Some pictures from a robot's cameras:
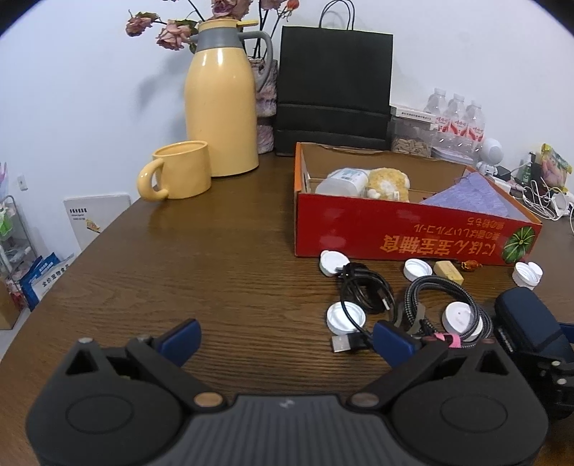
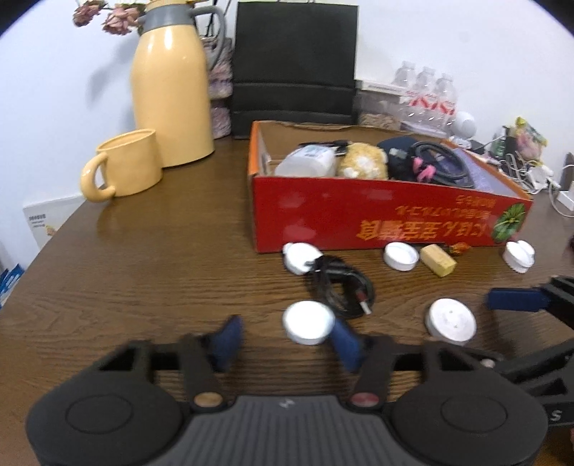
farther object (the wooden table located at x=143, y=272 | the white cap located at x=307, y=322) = wooden table
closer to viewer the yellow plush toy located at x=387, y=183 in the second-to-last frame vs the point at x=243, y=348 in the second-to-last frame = point at x=243, y=348 in the second-to-last frame
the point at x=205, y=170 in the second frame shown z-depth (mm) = 383
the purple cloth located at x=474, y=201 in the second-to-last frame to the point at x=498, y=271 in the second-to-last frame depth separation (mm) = 45
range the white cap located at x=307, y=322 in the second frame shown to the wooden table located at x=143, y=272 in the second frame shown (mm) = 146
